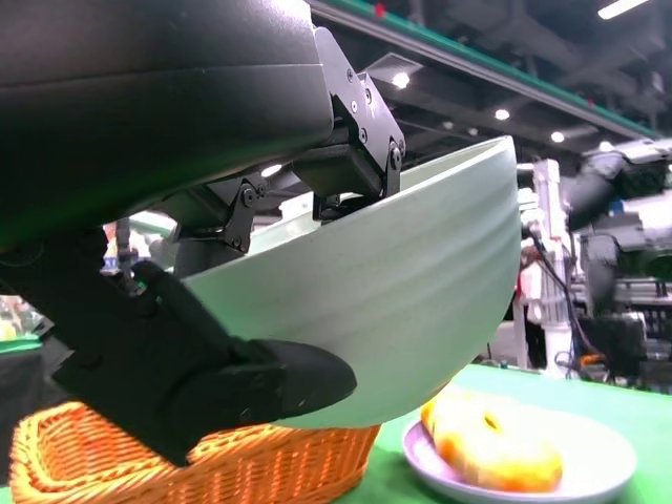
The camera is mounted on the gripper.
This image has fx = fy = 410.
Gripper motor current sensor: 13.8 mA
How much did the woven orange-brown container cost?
The photo doesn't show its price, so I can't tell.
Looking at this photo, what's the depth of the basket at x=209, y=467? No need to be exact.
0.3 m
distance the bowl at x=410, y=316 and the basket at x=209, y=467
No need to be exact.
0.2 m
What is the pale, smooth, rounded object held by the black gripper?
A bowl
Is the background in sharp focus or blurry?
The background is blurry, especially the equipment on the right.
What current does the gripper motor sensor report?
The gripper motor sensor reports 13.8 mA.
